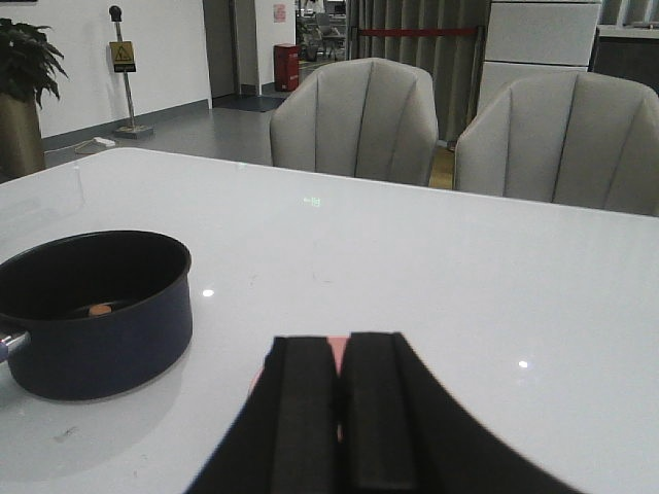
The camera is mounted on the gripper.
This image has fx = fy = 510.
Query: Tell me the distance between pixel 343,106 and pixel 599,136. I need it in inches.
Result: 26.0 inches.
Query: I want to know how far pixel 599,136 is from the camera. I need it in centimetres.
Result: 119.2 centimetres.
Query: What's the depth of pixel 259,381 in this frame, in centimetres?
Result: 9.1 centimetres.
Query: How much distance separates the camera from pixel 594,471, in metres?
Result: 0.372 metres.
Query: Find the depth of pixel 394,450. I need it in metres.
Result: 0.076 metres.
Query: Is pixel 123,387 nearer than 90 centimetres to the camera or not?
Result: Yep.
